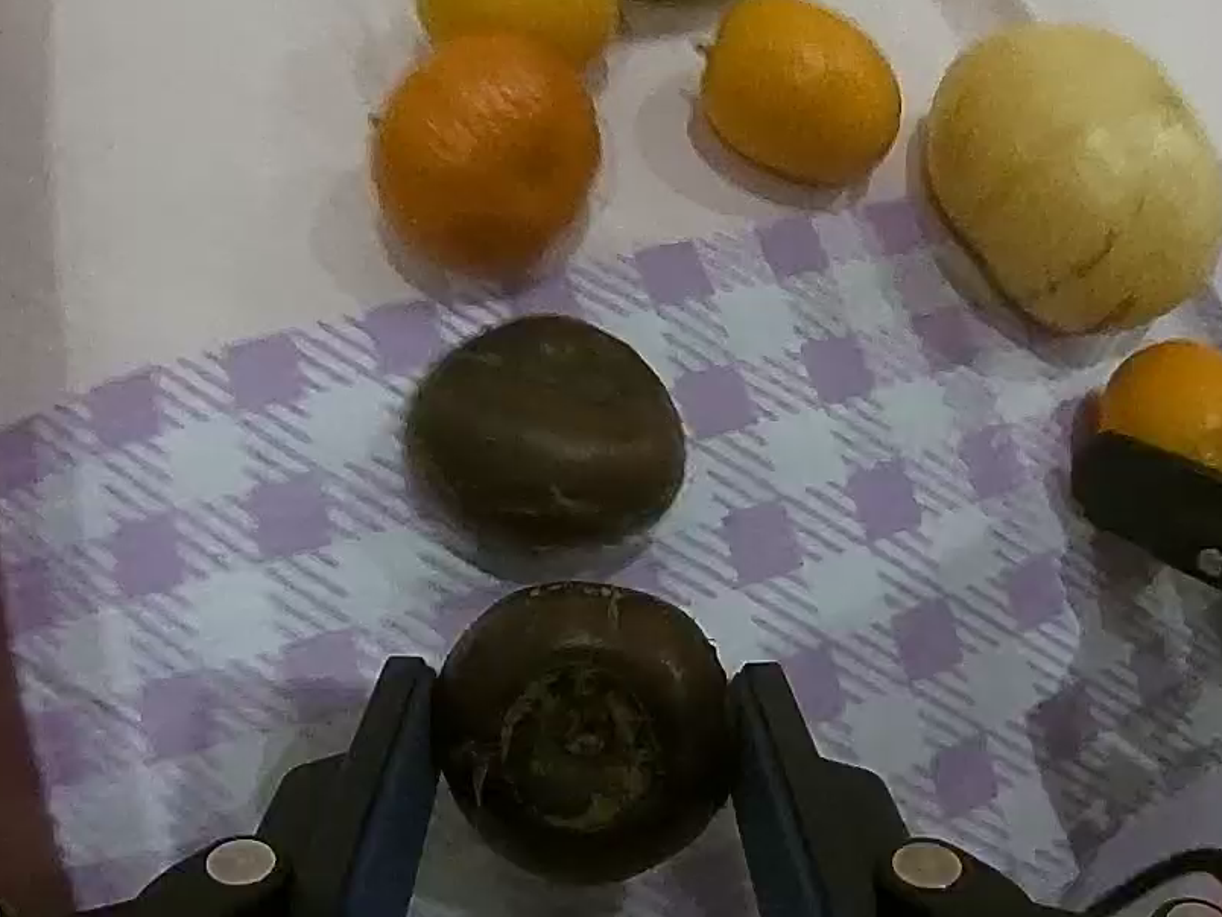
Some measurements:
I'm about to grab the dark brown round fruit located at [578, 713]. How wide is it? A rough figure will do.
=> 4 centimetres
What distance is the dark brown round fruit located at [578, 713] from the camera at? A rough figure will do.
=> 11 centimetres
